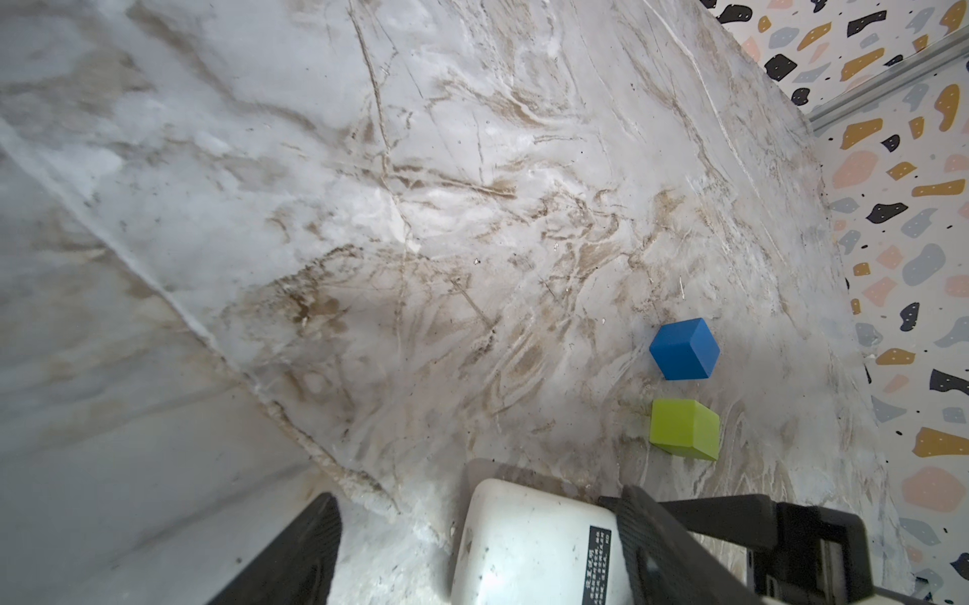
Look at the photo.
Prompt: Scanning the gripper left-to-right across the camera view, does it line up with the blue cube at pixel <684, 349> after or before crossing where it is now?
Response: after

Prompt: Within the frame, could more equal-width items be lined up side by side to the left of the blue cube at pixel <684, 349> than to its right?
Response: yes

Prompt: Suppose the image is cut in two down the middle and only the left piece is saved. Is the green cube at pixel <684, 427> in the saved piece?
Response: no

